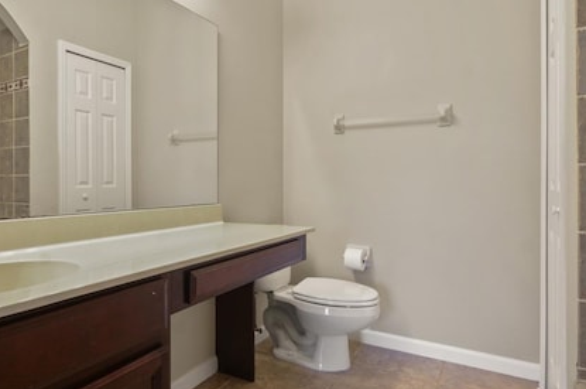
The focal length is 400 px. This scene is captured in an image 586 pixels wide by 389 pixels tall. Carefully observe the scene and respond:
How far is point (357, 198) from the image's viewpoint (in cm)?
249

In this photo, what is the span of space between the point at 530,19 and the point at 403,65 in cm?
60

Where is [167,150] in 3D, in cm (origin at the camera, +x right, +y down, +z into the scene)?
(-56, -19, 171)

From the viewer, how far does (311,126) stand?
260cm

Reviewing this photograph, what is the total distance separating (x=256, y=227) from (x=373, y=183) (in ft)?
2.87

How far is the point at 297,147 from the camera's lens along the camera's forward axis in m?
2.64

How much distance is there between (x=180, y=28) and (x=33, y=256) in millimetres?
1178

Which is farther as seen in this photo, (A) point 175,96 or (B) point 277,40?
(B) point 277,40

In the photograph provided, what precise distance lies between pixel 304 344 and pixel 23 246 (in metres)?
1.54

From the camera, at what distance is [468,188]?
7.38 ft

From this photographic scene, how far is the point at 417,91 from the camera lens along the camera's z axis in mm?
2322

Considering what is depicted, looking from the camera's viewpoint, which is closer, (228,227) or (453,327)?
(228,227)

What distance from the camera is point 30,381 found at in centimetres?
68

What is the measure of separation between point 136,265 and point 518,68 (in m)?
2.04

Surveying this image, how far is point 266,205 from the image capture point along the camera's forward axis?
2475mm

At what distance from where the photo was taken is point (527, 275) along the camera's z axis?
7.12ft

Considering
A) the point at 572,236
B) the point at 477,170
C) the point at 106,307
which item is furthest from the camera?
the point at 477,170

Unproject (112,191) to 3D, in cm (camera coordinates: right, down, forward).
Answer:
(-68, -1, 143)

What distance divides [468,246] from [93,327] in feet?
6.48

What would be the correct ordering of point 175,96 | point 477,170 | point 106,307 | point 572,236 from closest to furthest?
1. point 106,307
2. point 572,236
3. point 175,96
4. point 477,170

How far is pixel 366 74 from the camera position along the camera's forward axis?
2.43m

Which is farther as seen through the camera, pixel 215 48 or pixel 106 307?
pixel 215 48

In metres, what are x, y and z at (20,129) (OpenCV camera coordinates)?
(-0.83, -0.20, 1.13)
